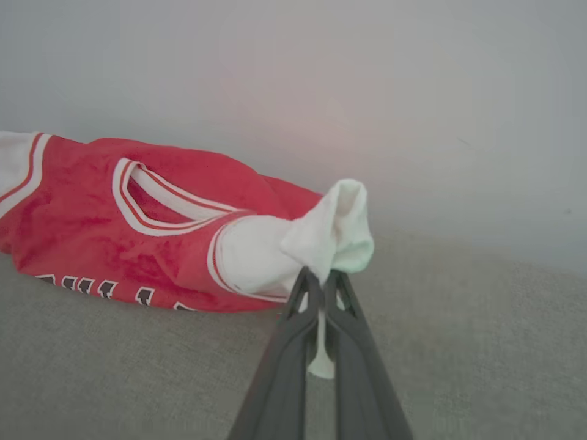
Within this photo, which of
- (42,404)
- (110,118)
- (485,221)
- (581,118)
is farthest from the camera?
(110,118)

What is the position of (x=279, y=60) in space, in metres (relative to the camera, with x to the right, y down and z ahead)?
(-0.015, -0.171, 0.324)

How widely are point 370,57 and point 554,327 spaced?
0.291 metres

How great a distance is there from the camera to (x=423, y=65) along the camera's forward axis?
0.928ft

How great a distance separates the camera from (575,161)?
30.0cm

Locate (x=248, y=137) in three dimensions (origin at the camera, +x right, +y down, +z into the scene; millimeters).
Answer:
(-62, -112, 420)

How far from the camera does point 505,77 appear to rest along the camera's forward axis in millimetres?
266

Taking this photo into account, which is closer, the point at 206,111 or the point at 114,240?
the point at 114,240

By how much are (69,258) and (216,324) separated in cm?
16.1

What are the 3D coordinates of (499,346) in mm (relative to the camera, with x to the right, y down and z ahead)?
(159, 98, 221)

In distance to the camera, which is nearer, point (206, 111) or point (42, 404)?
point (42, 404)

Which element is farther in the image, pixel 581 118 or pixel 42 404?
pixel 581 118

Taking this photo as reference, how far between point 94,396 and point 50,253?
0.151 m

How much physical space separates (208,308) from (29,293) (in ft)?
0.550

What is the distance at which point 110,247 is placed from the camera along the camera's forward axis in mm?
294

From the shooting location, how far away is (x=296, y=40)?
11.93 inches

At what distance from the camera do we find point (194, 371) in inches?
8.73

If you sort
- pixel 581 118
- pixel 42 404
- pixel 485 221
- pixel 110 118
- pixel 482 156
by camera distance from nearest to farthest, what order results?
1. pixel 42 404
2. pixel 581 118
3. pixel 482 156
4. pixel 485 221
5. pixel 110 118

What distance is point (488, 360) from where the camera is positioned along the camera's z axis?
8.47 inches

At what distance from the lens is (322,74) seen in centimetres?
32.2

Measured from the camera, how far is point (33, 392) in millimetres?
221

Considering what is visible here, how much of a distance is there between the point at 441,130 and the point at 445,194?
0.096 metres

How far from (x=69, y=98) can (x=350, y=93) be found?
0.433 m
